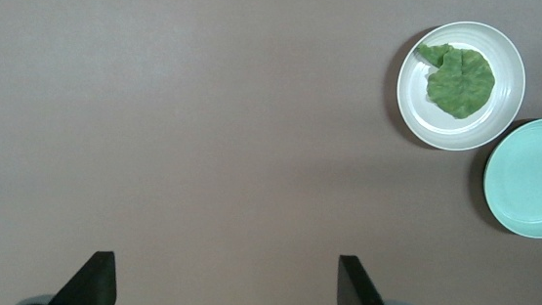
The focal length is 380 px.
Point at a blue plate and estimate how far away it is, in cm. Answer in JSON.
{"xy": [522, 172], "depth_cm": 61.6}
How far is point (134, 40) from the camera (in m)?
0.590
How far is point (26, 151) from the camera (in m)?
0.613
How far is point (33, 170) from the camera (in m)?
0.618
